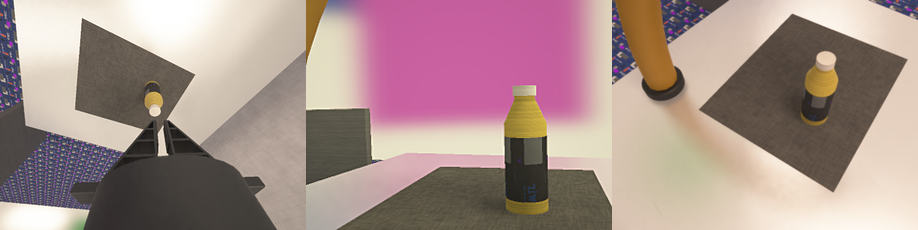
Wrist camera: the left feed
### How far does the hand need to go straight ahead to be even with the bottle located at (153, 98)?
~19.1 cm.

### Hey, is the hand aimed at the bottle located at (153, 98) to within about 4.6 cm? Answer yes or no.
No.

